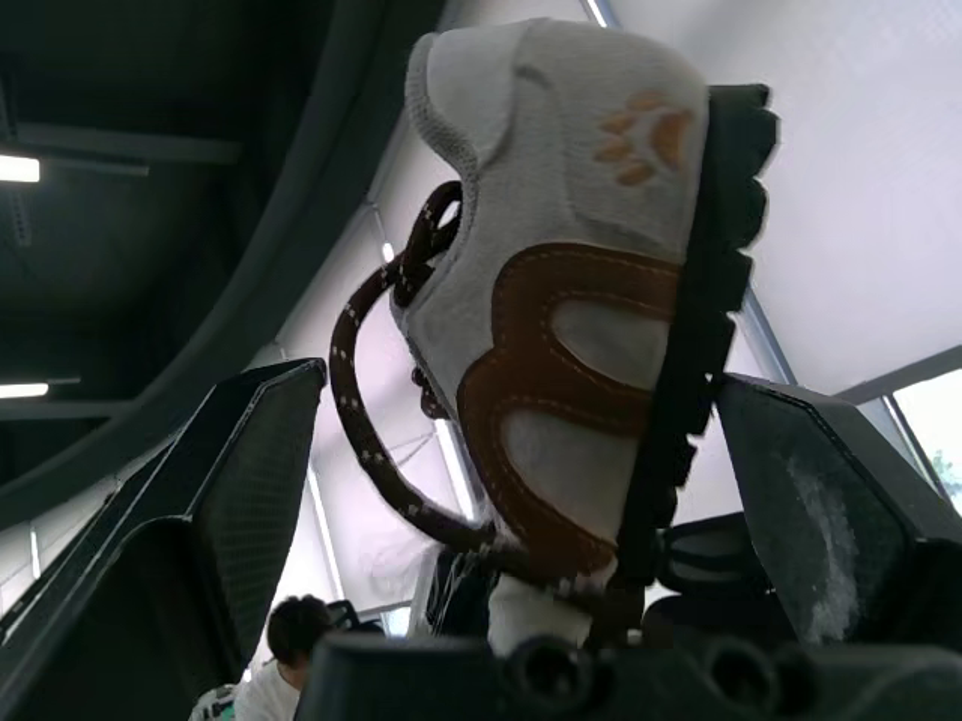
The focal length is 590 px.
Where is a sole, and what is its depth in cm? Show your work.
Position in the image: (743, 128)
Edges: (648, 583), (750, 85)
Apparent span = sqrt((750 - 648)**2 + (583 - 85)**2) = 508 px
Real span ~ 9.1 cm
Depth = focal length * real span / apparent span = 590 * 9.1 / 508 = 10.6 cm
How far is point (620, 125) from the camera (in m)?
0.10
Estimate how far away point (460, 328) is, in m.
0.11
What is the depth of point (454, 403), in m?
0.11
